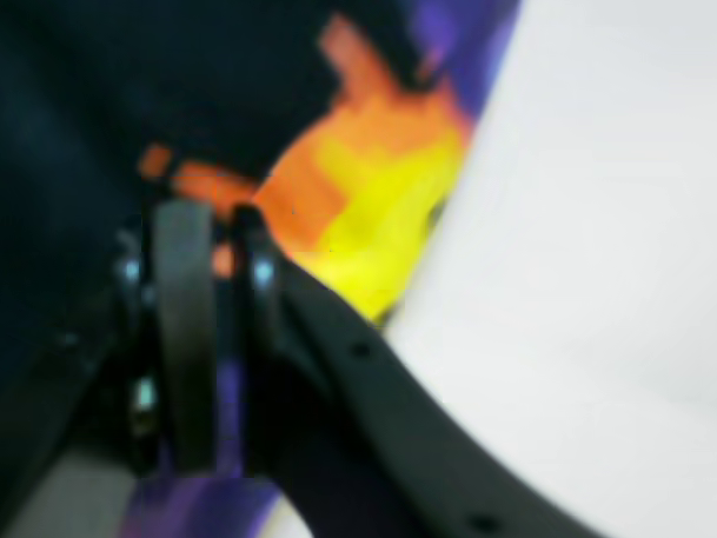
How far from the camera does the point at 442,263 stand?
8.42 inches

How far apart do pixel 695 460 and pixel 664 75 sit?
129mm

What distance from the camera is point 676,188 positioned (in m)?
0.244

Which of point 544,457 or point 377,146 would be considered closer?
point 377,146

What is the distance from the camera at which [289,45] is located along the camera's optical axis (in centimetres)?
16.4

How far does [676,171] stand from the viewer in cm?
24.5

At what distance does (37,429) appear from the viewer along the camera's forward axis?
6.3cm

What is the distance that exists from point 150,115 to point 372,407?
0.110 m

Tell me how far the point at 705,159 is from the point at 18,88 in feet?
0.729

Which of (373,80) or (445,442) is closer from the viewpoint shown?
(445,442)

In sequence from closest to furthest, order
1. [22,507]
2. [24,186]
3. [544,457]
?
[22,507] < [24,186] < [544,457]

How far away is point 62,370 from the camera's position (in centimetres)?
7.3

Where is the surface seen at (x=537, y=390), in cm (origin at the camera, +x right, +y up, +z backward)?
(5.4, -3.9, -21.9)

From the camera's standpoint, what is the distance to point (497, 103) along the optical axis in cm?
22.7

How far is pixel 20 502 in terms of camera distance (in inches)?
2.12

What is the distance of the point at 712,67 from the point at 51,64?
221 mm

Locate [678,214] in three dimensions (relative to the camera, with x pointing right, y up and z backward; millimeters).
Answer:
(103, 17, -243)

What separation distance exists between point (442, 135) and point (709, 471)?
0.480 feet

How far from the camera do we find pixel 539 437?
0.217 m

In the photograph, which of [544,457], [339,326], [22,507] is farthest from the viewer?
[544,457]

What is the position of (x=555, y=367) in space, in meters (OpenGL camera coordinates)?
(0.060, -0.032, -0.222)

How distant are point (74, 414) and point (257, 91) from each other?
111 millimetres

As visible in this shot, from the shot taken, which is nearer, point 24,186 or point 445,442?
point 445,442
